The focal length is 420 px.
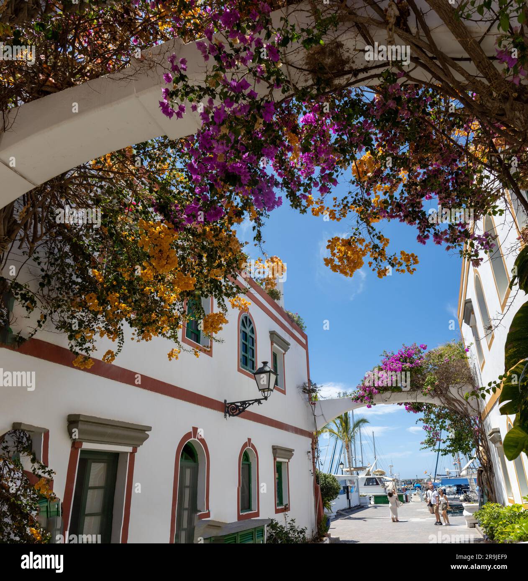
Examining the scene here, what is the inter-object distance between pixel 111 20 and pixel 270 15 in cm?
137

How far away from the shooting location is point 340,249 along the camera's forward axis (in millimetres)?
3934

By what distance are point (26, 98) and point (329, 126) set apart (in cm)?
229

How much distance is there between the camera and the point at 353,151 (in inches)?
122

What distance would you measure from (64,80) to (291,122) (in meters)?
1.66

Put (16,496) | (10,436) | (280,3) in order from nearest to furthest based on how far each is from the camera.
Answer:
1. (280,3)
2. (16,496)
3. (10,436)

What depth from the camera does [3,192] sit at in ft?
9.44

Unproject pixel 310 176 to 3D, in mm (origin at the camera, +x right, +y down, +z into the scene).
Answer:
(403, -985, 3672)

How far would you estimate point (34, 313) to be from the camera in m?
4.49

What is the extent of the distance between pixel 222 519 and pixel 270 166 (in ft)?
21.0

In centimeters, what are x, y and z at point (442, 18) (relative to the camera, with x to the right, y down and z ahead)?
(95, -145, 226)

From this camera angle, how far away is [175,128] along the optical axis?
9.07ft

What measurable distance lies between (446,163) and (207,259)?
2.23 m

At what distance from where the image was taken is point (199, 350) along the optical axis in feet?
24.8

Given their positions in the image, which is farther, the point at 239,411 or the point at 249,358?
the point at 249,358

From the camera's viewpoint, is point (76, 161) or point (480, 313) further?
point (480, 313)

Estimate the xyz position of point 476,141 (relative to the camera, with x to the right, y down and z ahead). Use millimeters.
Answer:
(1678, -1179, 3357)

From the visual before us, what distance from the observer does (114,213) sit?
4367 mm

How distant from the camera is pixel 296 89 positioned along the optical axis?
2.55 metres

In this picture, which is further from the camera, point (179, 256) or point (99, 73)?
point (179, 256)

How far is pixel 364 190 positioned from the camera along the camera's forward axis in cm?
398

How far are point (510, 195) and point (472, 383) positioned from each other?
858 cm
